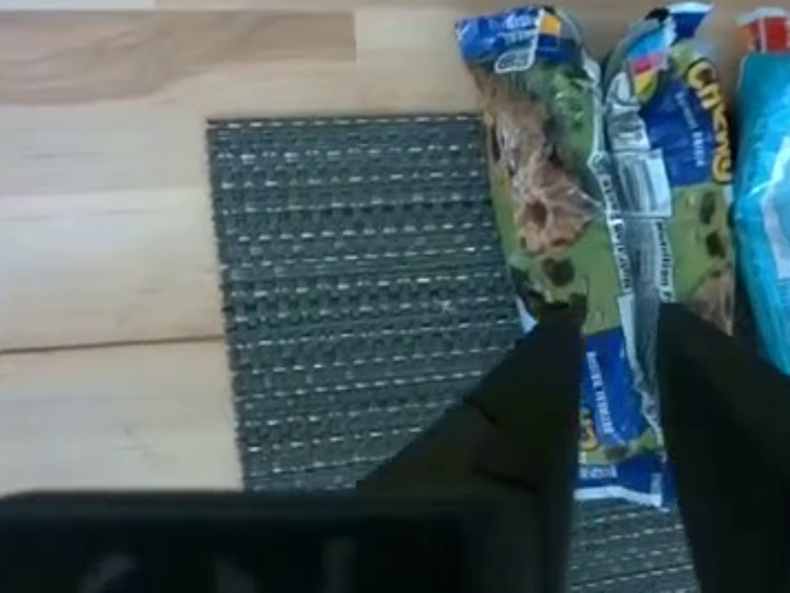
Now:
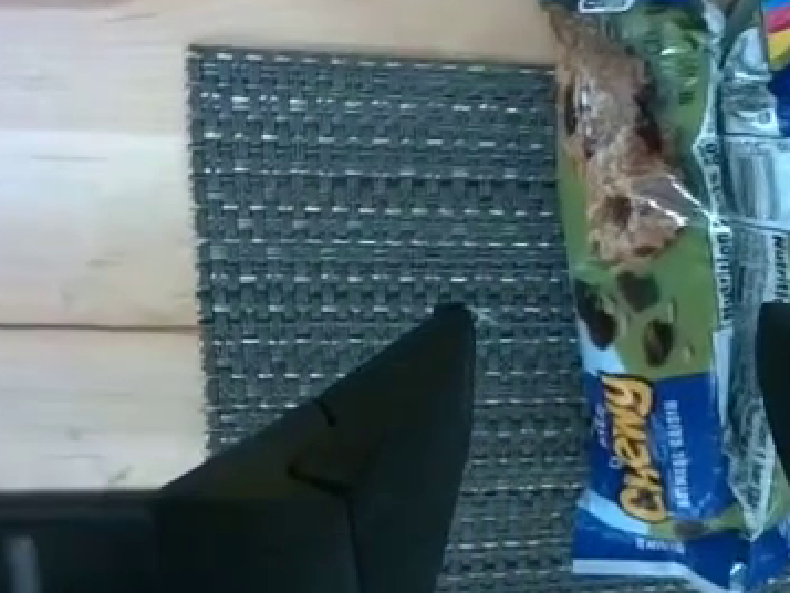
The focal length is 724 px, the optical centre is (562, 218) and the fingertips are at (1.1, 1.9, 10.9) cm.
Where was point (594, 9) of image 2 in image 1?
[505, 69]
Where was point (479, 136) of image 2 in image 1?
[429, 169]
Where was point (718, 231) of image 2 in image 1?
[614, 222]
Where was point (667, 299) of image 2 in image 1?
[580, 276]
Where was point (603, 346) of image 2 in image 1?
[536, 316]
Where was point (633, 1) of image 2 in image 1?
[532, 61]
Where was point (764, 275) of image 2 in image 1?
[653, 253]
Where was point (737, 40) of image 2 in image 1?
[612, 82]
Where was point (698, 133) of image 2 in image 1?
[590, 152]
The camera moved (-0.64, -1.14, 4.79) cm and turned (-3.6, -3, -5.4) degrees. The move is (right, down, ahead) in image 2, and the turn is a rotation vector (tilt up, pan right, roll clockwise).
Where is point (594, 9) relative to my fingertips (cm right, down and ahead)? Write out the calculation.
Match in image 1: (505, 69)
Lens distortion: small
Corrected for the turn = (505, 69) rotated by (3.6, 3, 5.4) degrees = (559, 18)
Shift in x = 559 − 594 = -35 px
Pixels from centre = 559 − 562 = -3 px
Depth = (focal length × move right − pixels from centre × move ahead) ÷ shift = (724 × (-0.64) − (-3) × 4.79) ÷ (-35) = (-463.36 − (-14.37)) ÷ (-35) = -448.99 ÷ (-35) = 12.8 cm
Right of the camera = (x − centre x) × depth ÷ focal length = (594 − 562) × 12.8 ÷ 724 = 0.6 cm
Down from the camera = (y − centre y) × depth ÷ focal length = (9 − 218) × 12.8 ÷ 724 = -3.7 cm
Offset = (right, down, depth) − fingertips = (0.6, -3.7, 12.8) − (1.1, 1.9, 10.9) = (-0.5, -5.6, 1.9) cm
Is that point where the fingertips would close? no
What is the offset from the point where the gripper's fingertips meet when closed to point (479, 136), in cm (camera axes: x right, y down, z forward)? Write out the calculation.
Match in image 1: (429, 169)
Lens distortion: small
Corrected for the turn = (429, 169) rotated by (3.6, 3, 5.4) degrees = (474, 113)
Shift in y = 113 − 136 = -23 px
Pixels from centre = 113 − 218 = -105 px
Depth = (focal length × move down − pixels from centre × move ahead) ÷ shift = (724 × (-1.14) − (-105) × 4.79) ÷ (-23) = (-825.36 − (-502.95)) ÷ (-23) = -322.41 ÷ (-23) = 14.0 cm
Right of the camera = (x − centre x) × depth ÷ focal length = (479 − 562) × 14.0 ÷ 724 = -1.6 cm
Down from the camera = (y − centre y) × depth ÷ focal length = (136 − 218) × 14.0 ÷ 724 = -1.6 cm
Offset = (right, down, depth) − fingertips = (-1.6, -1.6, 14.0) − (1.1, 1.9, 10.9) = (-2.7, -3.5, 3.1) cm
Is that point where the fingertips would close? no
